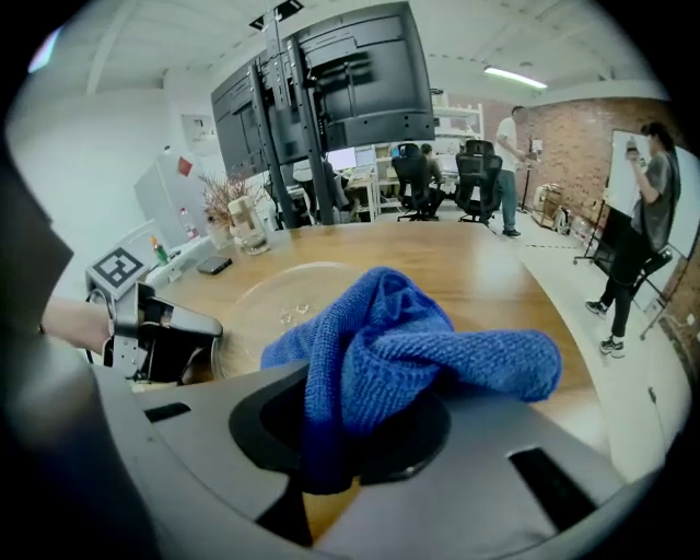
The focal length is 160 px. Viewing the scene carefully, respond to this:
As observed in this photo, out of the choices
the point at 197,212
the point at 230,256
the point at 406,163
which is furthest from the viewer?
the point at 406,163

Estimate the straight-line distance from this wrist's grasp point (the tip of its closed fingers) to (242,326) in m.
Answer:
0.193

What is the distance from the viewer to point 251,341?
7.87 inches

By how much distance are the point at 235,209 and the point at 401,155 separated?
7.064 ft

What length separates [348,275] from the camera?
280mm

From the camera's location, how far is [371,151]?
2.251m

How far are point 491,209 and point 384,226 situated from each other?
1979 mm

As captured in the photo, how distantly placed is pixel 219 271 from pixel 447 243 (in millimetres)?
601

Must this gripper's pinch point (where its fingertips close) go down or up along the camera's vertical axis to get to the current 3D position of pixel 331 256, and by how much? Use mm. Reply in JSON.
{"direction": "up", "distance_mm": 100}

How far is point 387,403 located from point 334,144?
810mm

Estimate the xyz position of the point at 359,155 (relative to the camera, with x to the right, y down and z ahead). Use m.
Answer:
(0.210, -1.959, 2.304)

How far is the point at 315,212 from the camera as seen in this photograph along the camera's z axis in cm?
206.6

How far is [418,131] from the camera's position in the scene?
0.469 metres

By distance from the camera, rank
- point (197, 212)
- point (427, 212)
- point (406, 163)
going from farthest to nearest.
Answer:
point (427, 212) → point (406, 163) → point (197, 212)

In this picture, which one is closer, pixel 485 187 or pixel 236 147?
pixel 236 147

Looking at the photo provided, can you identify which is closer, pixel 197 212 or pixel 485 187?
pixel 197 212

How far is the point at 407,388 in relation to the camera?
0.213ft

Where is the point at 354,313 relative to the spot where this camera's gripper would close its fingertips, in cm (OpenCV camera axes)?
(1.2, -3.3, -1.4)

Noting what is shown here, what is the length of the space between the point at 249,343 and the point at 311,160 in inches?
25.80

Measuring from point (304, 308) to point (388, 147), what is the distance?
3.357 metres

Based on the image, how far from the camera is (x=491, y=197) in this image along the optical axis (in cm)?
142.2

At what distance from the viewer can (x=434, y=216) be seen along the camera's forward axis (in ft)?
7.654

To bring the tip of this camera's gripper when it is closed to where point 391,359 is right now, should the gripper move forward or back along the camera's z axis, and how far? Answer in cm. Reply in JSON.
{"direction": "back", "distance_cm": 3.6}

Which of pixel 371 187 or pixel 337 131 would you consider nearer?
pixel 337 131

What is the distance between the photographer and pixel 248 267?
15.73 inches

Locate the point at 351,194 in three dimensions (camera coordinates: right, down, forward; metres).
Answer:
(0.077, -1.183, 2.192)

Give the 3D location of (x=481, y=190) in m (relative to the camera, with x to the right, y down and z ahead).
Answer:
(1.530, -0.983, 1.433)
